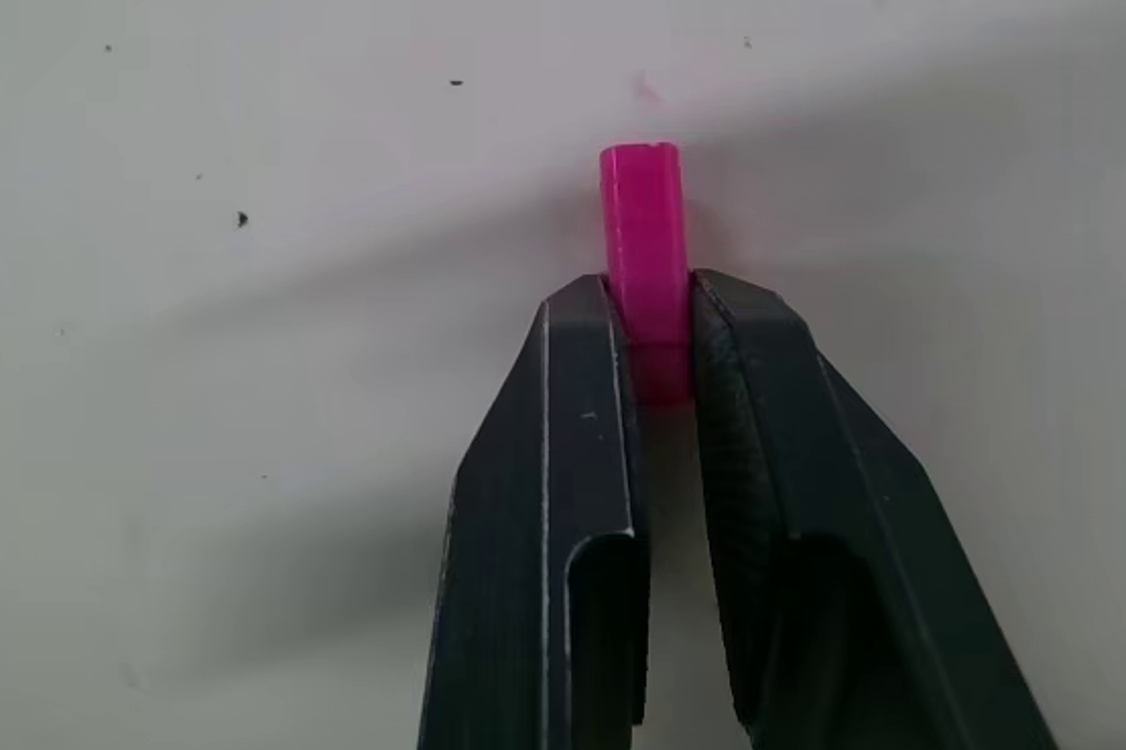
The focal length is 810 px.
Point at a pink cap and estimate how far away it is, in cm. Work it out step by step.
Position in the image: (637, 173)
Edge pixels: (638, 146), (658, 405)
Size in pixels = sqrt((658 - 638)**2 + (405 - 146)**2) = 260 px
Real size ~ 3.0 cm
Depth = focal length * real size / size in pixels = 810 * 3.0 / 260 = 9.3 cm
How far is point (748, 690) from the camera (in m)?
0.068
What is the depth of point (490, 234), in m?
0.113
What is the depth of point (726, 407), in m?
0.075
